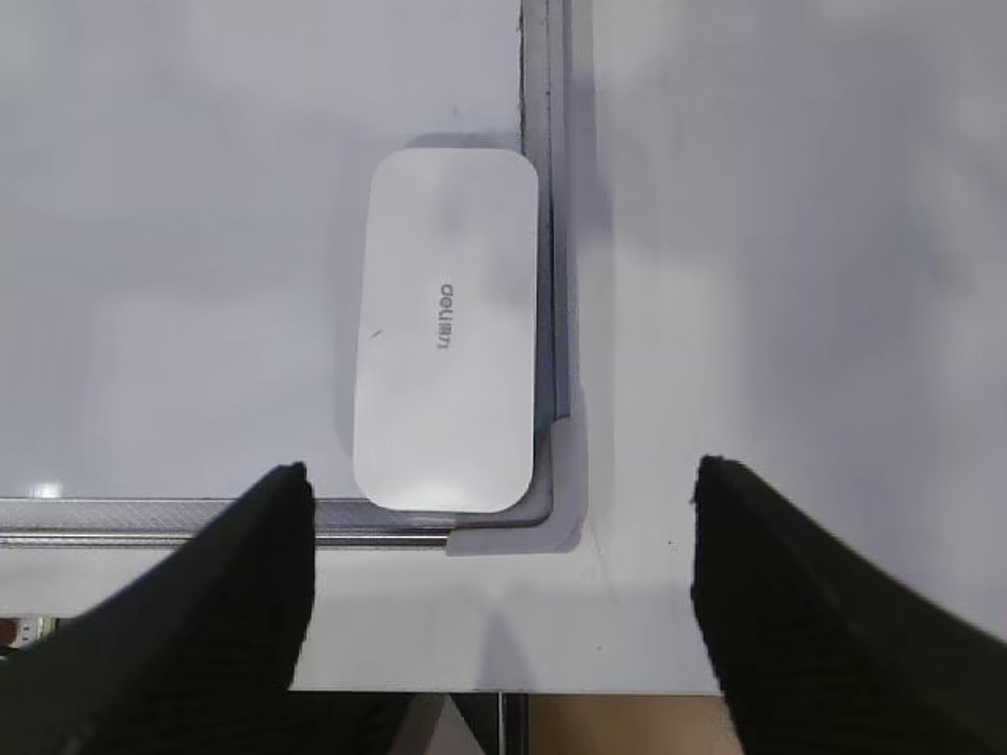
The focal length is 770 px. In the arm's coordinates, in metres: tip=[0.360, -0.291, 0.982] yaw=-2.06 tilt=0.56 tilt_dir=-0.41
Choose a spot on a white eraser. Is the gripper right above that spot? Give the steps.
White eraser: at (444, 327)
Going straight down, the gripper lands at: (513, 481)
Error right in the image ≈ -0.022 m
Error up in the image ≈ 0.050 m
Image right, in the arm's axes = (cos(yaw), sin(yaw)) = (cos(-2.06), sin(-2.06)) = (-0.470, -0.883)
Image up, in the arm's axes = (-sin(yaw), cos(yaw)) = (0.883, -0.470)
Move = error right · image right + error up · image up = -0.022 · (-0.470, -0.883) + 0.050 · (0.883, -0.470) = (0.054, -0.004) m
Target = tip + move = (0.360, -0.291) + (0.054, -0.004) = (0.414, -0.295) m
Length of the move = √(0.054² + (-0.004)²) = 0.054 m
Lined up (within 0.02 m)? 0.054 ≥ 0.02, so no
